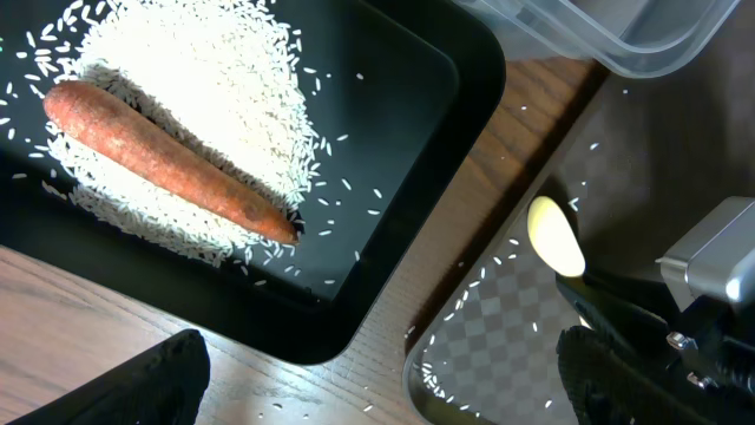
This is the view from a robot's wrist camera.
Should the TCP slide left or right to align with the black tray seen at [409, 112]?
right
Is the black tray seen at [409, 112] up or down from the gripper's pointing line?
up
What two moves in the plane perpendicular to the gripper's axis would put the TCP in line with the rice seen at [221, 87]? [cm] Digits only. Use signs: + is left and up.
[8.0, 4.4]
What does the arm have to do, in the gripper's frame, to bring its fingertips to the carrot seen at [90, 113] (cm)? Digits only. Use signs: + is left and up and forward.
[12.8, 3.8, 9.9]
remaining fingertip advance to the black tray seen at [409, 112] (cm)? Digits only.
13.7
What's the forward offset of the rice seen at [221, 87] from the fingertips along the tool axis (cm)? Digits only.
13.0
